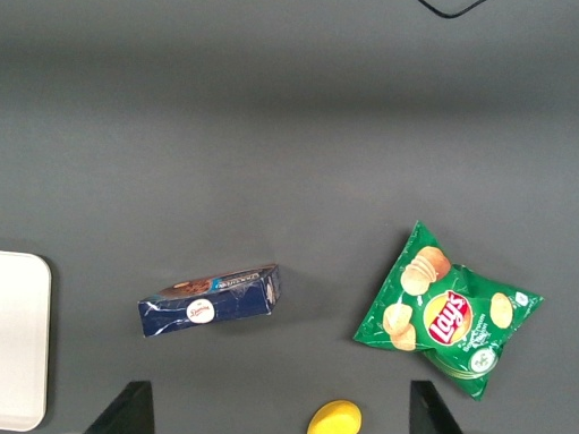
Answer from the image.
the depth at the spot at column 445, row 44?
It's about 585 mm away.
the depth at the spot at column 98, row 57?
It's about 597 mm away.
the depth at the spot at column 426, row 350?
It's about 561 mm away.
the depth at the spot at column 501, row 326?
It's about 548 mm away.
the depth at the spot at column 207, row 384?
It's about 611 mm away.
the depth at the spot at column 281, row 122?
It's about 593 mm away.
